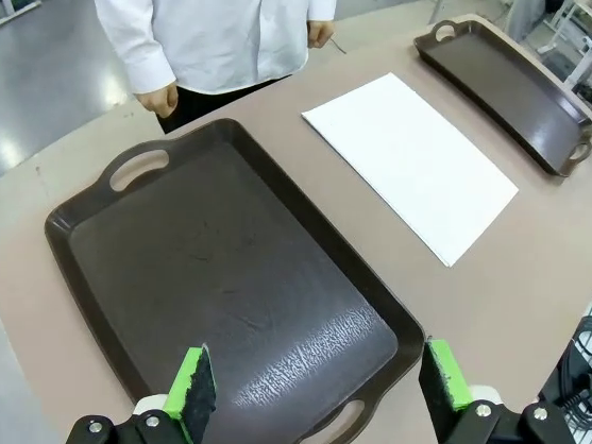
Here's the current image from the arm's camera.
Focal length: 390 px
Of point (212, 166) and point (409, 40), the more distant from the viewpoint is point (409, 40).
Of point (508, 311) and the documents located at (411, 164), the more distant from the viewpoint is the documents located at (411, 164).
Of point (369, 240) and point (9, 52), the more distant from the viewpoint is point (9, 52).
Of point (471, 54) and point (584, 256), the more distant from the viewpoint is point (471, 54).
